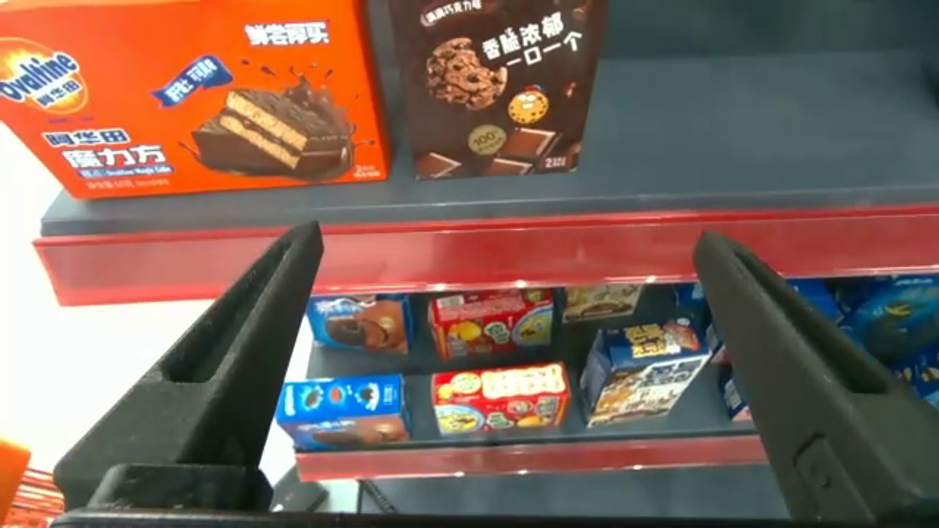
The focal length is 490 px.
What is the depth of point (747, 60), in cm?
27.3
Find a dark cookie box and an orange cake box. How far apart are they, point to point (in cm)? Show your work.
Dark cookie box: pixel (499, 81), depth ≈ 17.6 cm
Orange cake box: pixel (192, 96), depth ≈ 18.0 cm
Gap across the image ≈ 11.5 cm
Depth gap = 18.0 - 17.6 = 0.4 cm
Total distance = √(gap across the image² + depth gap²) = √(11.5² + 0.4²) = 11.5 cm
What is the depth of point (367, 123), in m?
0.190
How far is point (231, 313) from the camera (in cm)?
9.2
